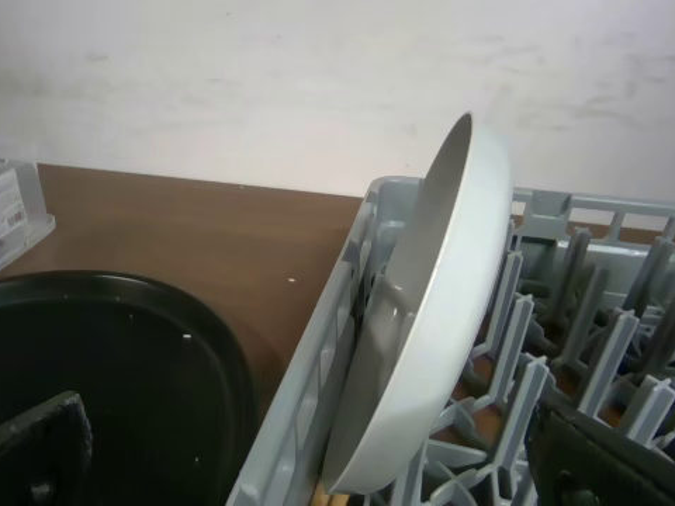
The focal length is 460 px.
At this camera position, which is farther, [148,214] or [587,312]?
[148,214]

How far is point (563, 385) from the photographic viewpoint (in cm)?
33.1

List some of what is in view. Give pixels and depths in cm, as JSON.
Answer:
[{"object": "plate", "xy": [439, 309], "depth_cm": 14.6}]

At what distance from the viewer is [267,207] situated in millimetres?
605

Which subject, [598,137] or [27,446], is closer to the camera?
[27,446]

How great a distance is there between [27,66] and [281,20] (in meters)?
0.42

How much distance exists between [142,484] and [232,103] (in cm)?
50.2

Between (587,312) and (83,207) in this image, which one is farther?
(83,207)

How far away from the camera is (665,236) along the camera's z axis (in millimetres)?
396

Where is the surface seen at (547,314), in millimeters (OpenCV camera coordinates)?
(175, 51, 397)

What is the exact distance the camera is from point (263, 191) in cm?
65.3

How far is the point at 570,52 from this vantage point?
51.7 centimetres

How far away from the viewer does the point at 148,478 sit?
10.14 inches

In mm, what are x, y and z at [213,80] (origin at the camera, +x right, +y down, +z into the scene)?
(-171, -237, 612)

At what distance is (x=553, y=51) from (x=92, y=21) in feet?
1.95

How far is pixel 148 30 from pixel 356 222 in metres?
0.47

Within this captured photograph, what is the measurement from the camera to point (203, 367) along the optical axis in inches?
13.24

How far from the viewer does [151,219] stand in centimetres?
56.4
